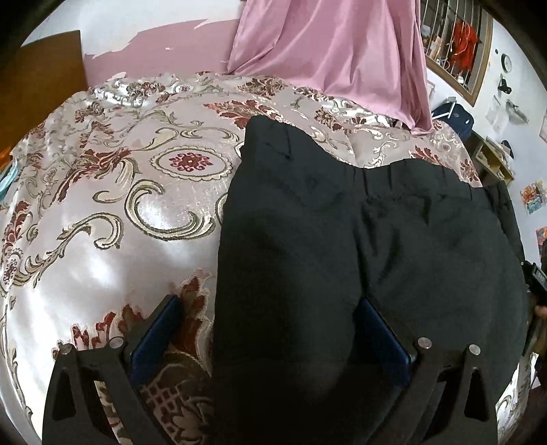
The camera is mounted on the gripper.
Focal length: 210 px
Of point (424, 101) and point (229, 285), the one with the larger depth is point (424, 101).
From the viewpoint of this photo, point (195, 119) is 264 mm away.
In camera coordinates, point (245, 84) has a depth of 595 mm.
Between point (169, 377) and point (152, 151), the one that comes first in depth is point (169, 377).
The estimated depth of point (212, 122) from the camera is 262 mm.
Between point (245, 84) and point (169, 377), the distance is 800 mm.
